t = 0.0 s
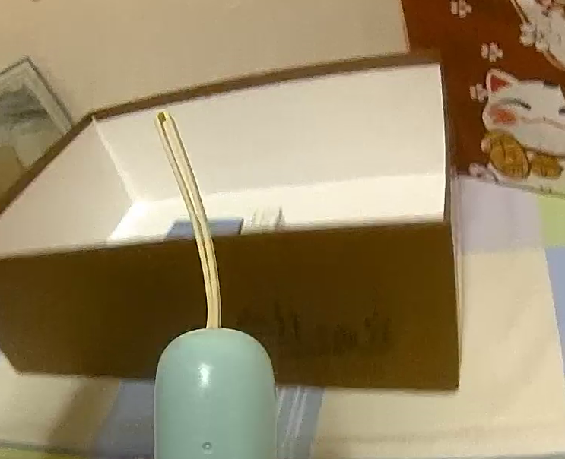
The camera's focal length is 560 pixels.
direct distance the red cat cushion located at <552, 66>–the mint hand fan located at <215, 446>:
390 millimeters
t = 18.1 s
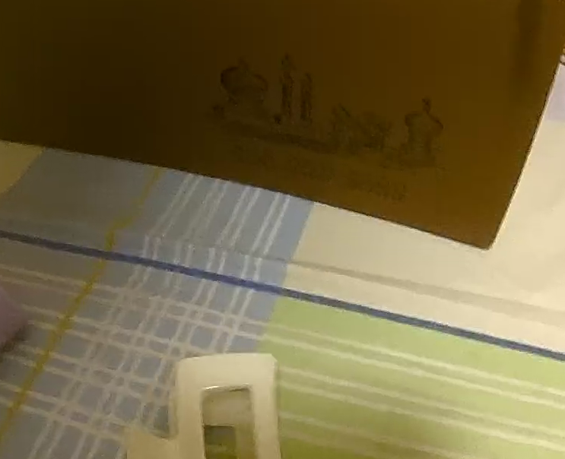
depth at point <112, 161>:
277 millimeters
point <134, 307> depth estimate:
214 millimeters
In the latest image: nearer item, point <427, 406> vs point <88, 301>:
Point <427, 406>
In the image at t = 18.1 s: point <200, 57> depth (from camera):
217 millimeters
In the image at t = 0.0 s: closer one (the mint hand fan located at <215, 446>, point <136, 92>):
The mint hand fan located at <215, 446>
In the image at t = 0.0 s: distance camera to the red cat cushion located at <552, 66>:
386 millimeters
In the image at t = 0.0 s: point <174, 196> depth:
588 millimeters
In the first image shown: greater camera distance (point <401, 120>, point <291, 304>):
Point <401, 120>
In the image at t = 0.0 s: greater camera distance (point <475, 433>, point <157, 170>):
Point <157, 170>
